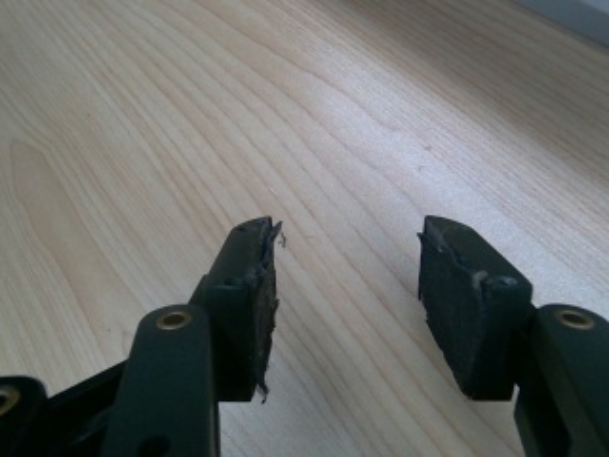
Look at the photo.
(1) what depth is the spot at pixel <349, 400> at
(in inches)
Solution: 5.1in.
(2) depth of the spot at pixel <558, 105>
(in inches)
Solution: 5.2in.
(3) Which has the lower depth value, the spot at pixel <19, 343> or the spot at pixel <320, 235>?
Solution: The spot at pixel <320, 235>.
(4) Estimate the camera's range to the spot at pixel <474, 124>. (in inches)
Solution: 5.5in.
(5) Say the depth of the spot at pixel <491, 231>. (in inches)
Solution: 5.1in.
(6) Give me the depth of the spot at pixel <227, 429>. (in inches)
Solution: 5.5in.
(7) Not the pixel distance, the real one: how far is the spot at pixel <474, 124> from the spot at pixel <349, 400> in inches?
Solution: 4.0in.
